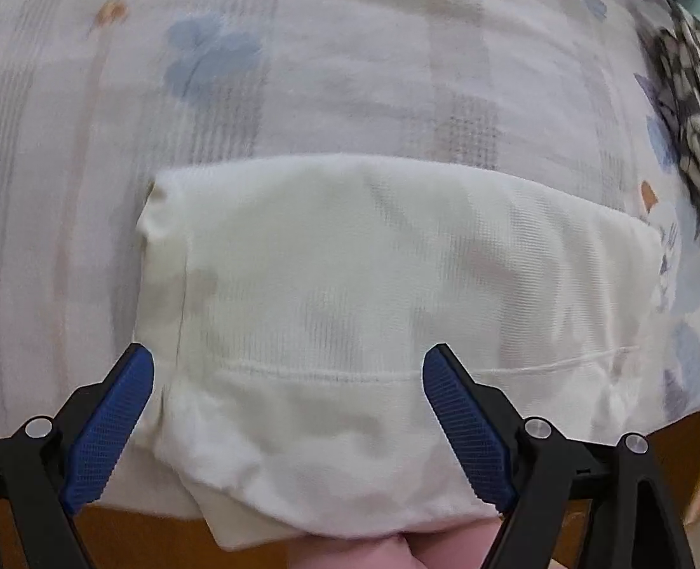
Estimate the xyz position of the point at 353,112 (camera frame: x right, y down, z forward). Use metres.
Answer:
(0.005, -0.133, 0.286)

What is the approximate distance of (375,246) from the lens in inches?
11.58

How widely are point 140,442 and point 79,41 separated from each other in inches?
13.60

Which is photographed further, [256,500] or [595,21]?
[595,21]

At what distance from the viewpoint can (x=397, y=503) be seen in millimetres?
296

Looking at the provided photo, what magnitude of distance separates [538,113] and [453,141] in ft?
0.39

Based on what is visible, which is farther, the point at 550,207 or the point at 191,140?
the point at 550,207

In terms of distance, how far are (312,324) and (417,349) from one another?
3.38 inches

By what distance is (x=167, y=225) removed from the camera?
25.2 centimetres

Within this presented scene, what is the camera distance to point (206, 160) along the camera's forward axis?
0.26m

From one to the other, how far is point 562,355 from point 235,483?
0.31 meters

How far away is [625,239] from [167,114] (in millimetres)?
482

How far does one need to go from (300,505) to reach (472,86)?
385 mm

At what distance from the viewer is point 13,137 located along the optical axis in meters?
0.22

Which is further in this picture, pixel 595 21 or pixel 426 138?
pixel 595 21

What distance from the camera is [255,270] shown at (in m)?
0.27

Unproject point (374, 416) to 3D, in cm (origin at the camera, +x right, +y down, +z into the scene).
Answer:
(2.0, 9.9, 28.7)

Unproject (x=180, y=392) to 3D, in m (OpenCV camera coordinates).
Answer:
(-0.117, 0.079, 0.254)

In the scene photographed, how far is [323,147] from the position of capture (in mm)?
280

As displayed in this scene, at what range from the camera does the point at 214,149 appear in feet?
0.86

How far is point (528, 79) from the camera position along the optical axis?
337 mm
